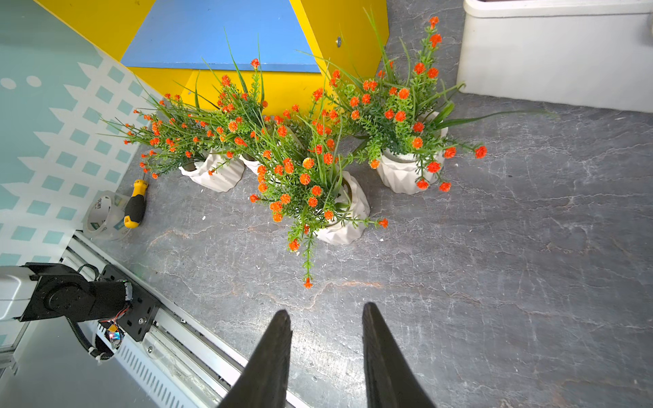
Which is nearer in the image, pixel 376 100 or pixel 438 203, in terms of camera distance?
pixel 376 100

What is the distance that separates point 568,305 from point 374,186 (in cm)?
24.1

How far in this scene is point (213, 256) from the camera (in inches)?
16.54

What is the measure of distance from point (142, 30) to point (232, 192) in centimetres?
39.3

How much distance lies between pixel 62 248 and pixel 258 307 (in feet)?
2.04

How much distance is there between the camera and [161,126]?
0.34 m

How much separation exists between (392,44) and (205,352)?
0.59m

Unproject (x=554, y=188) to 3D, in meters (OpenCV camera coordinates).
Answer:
(0.276, -0.009, 0.270)

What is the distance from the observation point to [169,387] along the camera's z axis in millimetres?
370

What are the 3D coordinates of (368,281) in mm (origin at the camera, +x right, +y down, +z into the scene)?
(65, 107, 313)

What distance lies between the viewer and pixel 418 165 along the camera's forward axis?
0.688 ft

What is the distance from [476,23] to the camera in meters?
0.24

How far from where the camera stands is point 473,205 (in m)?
0.29

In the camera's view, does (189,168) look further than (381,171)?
Yes

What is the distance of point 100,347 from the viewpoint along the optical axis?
0.45 m

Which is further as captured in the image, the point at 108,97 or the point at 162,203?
the point at 108,97

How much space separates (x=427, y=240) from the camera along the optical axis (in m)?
0.30

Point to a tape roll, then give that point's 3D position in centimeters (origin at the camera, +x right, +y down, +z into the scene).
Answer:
[103, 216], at (-51.4, 4.2, 53.8)
